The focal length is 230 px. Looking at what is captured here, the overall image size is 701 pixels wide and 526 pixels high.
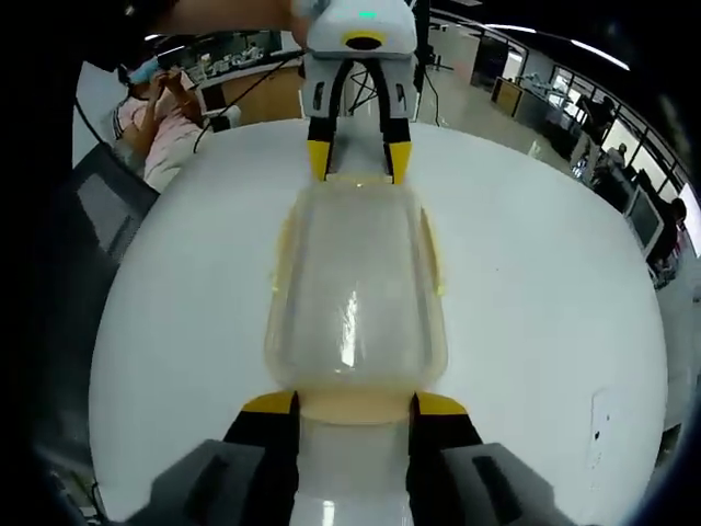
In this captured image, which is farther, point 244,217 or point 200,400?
point 244,217

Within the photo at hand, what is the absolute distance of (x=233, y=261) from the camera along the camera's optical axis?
7.37 inches

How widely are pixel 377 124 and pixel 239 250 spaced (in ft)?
1.005

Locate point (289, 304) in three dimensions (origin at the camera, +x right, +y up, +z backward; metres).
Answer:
(-0.044, -0.016, -0.156)

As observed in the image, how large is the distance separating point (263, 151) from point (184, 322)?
0.829 ft

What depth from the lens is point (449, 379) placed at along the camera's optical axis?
14.4 cm

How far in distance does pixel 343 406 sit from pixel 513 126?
399.8 cm

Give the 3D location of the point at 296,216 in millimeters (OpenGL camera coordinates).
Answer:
(-51, 58, -198)

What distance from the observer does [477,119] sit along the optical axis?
6.870ft

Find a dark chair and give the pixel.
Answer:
(104, 208)

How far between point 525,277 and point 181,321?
12.88 inches

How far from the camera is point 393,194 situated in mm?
202

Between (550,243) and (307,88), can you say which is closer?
(307,88)

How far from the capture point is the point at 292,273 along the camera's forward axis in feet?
0.559

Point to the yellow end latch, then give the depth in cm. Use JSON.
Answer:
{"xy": [354, 408], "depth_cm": 11.5}

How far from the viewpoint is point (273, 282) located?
0.175 meters

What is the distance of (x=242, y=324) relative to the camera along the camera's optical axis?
0.527 feet

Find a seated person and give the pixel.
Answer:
(164, 104)

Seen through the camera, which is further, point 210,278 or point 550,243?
point 550,243

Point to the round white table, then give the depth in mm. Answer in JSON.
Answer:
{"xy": [548, 285], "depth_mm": 183}

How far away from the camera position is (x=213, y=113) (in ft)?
2.329
